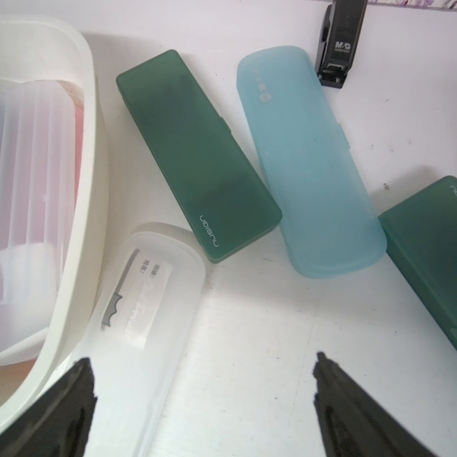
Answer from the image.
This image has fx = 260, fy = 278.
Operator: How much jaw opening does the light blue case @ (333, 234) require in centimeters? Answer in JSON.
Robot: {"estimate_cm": 7.9}
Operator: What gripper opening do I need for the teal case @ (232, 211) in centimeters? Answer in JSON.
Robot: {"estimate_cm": 6.9}
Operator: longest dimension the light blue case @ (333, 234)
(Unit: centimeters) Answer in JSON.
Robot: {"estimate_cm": 21.3}
